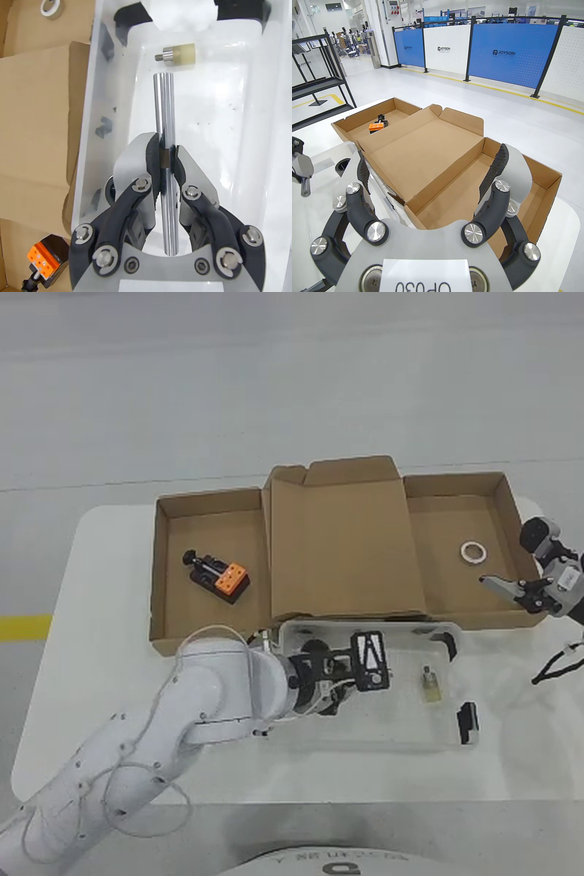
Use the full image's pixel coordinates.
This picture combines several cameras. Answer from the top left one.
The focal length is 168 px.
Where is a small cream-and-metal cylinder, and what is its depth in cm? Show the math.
Pixel: (178, 54)
Edges: (154, 58), (195, 53)
Span in pixels = √((195 − 154)² + (58 − 53)²) = 41 px
Real span ≈ 6.0 cm
Depth = focal length × real span ÷ span in pixels = 168 × 6.0 ÷ 41 = 24.6 cm
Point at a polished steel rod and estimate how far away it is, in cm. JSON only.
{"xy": [164, 108], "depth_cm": 12.5}
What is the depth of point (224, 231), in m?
0.070
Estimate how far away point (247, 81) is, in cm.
23.5
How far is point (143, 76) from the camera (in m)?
0.274
